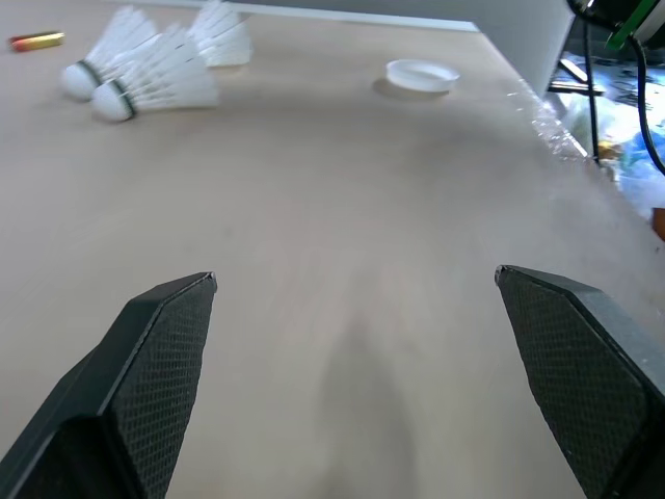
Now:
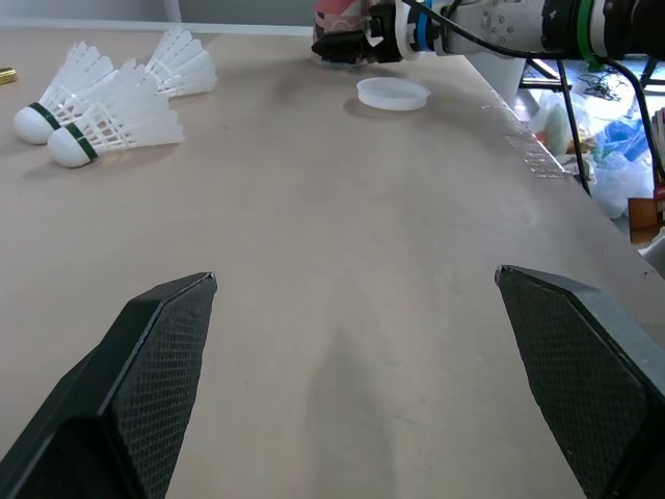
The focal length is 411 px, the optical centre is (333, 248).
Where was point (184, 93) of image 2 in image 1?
[220, 63]
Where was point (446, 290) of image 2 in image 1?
[462, 250]
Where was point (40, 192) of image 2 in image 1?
[83, 141]
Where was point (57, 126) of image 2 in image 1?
[101, 82]
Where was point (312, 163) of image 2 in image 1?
[340, 133]
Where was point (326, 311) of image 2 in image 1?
[348, 258]
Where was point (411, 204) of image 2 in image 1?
[434, 174]
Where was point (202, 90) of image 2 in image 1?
[236, 62]
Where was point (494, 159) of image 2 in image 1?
[517, 141]
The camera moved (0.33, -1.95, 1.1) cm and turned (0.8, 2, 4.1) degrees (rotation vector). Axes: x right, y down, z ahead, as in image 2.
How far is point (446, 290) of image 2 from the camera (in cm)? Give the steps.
In image 1: (462, 250)
Lens distortion: small
Without the rotation = (462, 250) rotated by (-0.8, -2, -4.1) degrees = (446, 247)
Parallax in y = 247 - 290 = -43 px
Pixels from centre = 247 - 248 = -1 px
Depth = (focal length * move down - pixels from centre * move ahead) / parallax = (411 * (-1.95) - (-1) * 1.1) / (-43) = (-801.45 - (-1.1)) / (-43) = -800.35 / (-43) = 18.6 cm
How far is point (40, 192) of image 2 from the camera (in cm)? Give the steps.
In image 1: (83, 141)
Lens distortion: small
Without the rotation = (83, 141) rotated by (-0.8, -2, -4.1) degrees = (57, 164)
Parallax in y = 164 - 192 = -28 px
Pixels from centre = 164 - 248 = -84 px
Depth = (focal length * move down - pixels from centre * move ahead) / parallax = (411 * (-1.95) - (-84) * 1.1) / (-28) = (-801.45 - (-92.4)) / (-28) = -709.05 / (-28) = 25.3 cm
